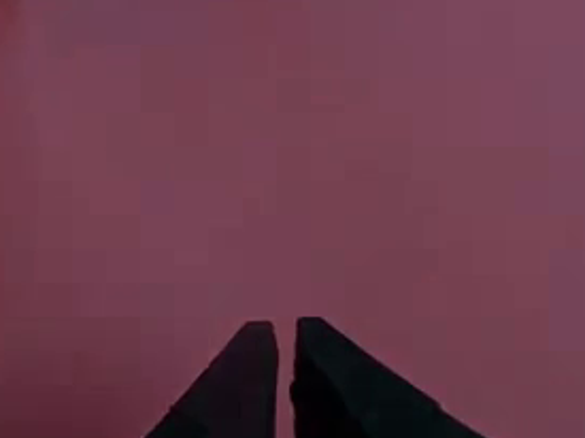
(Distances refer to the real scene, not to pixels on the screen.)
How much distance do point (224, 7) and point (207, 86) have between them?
1.8 centimetres

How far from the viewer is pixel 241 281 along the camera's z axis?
0.137 meters

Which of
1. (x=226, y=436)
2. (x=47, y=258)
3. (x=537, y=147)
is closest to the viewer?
(x=226, y=436)

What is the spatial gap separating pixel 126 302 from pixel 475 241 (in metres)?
0.075

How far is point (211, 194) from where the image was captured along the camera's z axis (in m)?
0.139

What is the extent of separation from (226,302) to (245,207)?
2.0 centimetres

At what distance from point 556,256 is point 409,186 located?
0.036 m

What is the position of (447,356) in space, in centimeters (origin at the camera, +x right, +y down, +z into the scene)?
(3.1, 2.8, 14.6)

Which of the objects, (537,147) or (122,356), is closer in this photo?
(122,356)

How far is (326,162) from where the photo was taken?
14.6cm

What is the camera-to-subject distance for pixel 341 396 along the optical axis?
76 millimetres

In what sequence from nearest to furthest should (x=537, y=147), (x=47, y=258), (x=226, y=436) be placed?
(x=226, y=436) → (x=47, y=258) → (x=537, y=147)

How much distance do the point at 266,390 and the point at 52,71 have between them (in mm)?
87

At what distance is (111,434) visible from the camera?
126 mm

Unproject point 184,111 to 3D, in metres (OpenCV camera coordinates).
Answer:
(-0.022, -0.022, 0.140)

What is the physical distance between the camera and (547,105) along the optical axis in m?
0.163

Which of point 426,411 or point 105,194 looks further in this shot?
point 105,194

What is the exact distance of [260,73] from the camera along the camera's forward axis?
0.146m

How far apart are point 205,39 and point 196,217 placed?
0.124 feet

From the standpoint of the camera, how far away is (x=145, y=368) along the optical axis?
13.0 centimetres

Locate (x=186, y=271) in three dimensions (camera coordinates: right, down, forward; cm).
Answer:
(-2.1, 1.0, 13.5)

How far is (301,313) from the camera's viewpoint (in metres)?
0.139

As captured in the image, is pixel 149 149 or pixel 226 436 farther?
pixel 149 149
